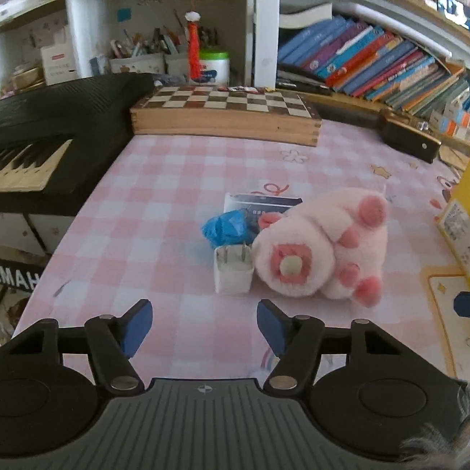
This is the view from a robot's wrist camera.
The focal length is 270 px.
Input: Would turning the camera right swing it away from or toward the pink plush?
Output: Toward
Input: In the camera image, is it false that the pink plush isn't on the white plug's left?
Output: No
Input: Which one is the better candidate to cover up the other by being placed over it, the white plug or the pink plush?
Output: The pink plush
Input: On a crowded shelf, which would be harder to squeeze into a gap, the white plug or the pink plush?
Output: The pink plush
